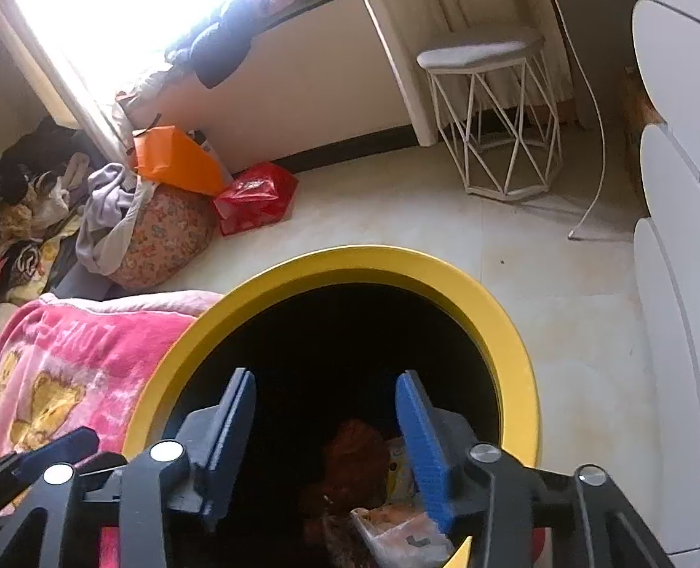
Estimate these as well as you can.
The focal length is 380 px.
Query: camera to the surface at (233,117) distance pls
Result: About 1466 millimetres.
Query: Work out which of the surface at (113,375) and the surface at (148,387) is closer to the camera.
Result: The surface at (148,387).
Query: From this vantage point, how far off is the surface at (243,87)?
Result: About 1341 millimetres.
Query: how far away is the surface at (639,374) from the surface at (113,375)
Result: About 824 millimetres.
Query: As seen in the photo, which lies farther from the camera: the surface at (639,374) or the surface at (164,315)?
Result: The surface at (639,374).
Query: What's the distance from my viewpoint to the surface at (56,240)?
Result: About 1401 millimetres.
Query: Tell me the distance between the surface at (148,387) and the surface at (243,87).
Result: About 1423 millimetres.
